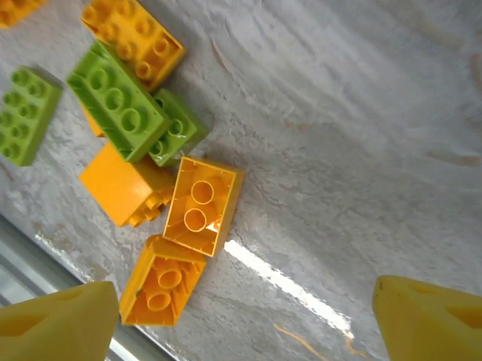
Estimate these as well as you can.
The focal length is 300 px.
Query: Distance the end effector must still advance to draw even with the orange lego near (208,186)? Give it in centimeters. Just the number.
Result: 8
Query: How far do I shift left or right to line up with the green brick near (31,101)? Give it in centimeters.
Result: left by 15
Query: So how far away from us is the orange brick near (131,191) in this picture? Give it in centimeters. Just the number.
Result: 16
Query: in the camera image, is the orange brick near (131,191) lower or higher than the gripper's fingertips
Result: Higher.
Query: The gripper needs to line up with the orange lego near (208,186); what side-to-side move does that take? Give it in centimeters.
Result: left by 2
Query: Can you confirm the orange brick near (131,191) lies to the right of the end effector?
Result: No.
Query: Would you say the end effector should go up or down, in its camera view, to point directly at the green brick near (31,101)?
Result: up
